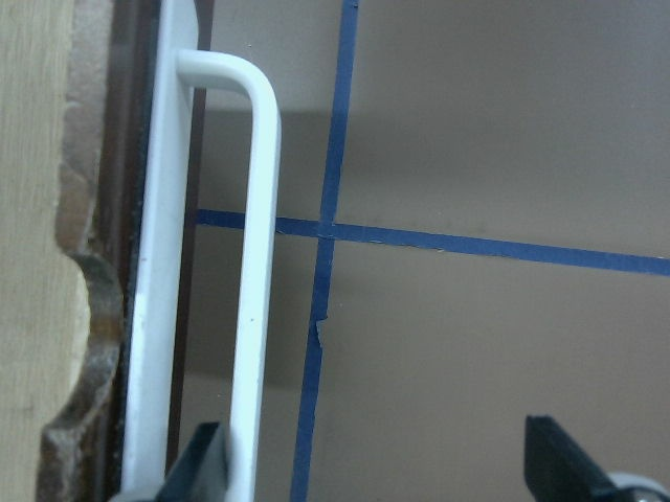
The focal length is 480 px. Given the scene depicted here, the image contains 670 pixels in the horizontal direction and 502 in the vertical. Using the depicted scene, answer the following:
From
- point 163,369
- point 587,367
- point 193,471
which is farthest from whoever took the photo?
point 587,367

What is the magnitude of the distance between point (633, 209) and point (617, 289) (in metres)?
0.048

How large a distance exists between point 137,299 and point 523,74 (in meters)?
0.260

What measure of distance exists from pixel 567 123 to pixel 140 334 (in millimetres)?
266

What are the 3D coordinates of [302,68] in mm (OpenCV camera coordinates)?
(-24, -112, 302)

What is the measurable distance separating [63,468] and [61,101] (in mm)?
107

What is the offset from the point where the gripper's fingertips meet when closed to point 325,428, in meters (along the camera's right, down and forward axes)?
(-0.020, 0.048, 0.131)

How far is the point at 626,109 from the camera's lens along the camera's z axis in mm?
287

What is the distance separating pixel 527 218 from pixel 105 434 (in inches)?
9.72

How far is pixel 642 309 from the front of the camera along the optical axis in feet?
0.923

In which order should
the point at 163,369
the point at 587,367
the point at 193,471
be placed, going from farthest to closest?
the point at 587,367 > the point at 163,369 > the point at 193,471

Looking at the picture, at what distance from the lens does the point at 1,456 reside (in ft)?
0.485

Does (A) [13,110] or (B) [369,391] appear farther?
(B) [369,391]

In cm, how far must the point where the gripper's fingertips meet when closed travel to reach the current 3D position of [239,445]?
4.7

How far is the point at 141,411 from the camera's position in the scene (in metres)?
0.129

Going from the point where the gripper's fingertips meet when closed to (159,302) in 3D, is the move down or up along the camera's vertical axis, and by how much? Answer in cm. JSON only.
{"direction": "up", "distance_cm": 4.5}

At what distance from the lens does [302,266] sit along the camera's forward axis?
0.296 metres

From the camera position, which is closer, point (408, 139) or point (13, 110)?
point (13, 110)

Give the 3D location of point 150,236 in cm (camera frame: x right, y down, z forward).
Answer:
(-5.2, -0.3, 13.3)

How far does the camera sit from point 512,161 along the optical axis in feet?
0.953

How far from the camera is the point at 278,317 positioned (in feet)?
0.971

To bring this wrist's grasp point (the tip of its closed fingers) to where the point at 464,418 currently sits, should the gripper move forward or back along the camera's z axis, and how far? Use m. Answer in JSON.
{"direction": "forward", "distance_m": 0.126}

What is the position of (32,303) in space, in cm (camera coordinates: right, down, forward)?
(-9.5, 1.7, 14.9)

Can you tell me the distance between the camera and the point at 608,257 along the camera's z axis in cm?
28.4

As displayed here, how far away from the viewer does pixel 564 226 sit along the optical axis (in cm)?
28.7

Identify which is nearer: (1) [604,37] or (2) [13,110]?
(2) [13,110]

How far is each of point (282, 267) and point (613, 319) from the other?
19.9 cm
